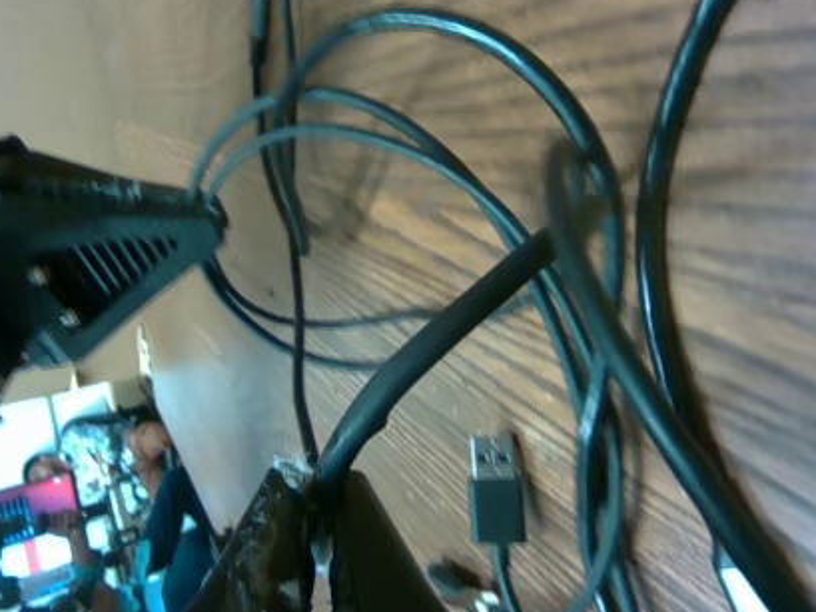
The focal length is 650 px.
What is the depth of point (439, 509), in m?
0.234
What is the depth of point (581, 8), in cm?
14.1
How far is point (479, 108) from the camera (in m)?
0.177
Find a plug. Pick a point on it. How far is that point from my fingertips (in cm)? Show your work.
Where the fingertips would meet: pixel (329, 501), depth ≈ 9.5 cm
Plug: pixel (499, 527), depth ≈ 18.2 cm
Ahead = object depth − fingertip depth = 18.2 − 9.5 = 8.7 cm
Right of the fingertips ≈ 4.8 cm
Down from the fingertips ≈ 4.0 cm
Total distance = √(ahead² + right² + down²) = √(8.7² + 4.8² + 4.0²) = 10.7 cm
